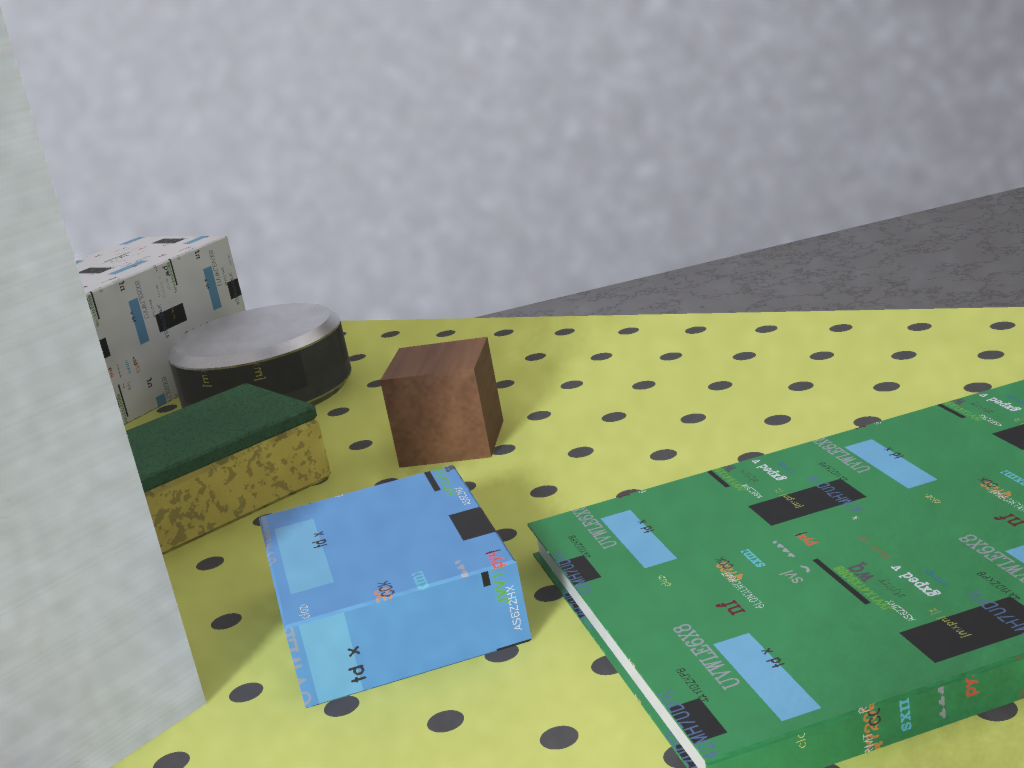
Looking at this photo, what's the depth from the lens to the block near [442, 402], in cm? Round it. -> 54 cm.
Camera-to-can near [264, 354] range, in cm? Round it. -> 62 cm.
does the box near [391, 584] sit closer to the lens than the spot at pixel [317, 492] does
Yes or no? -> Yes.
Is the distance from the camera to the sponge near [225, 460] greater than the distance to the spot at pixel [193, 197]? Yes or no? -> No.
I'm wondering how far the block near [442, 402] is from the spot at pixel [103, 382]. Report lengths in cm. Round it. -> 19 cm.
